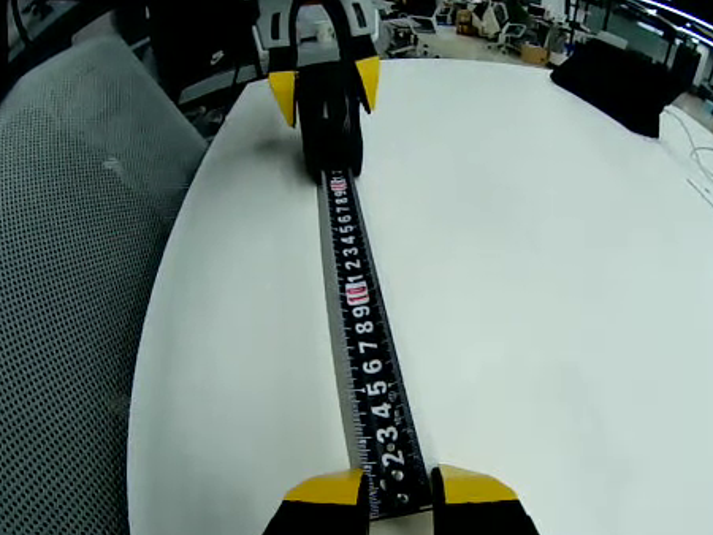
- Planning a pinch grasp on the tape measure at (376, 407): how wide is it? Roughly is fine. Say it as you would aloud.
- three centimetres
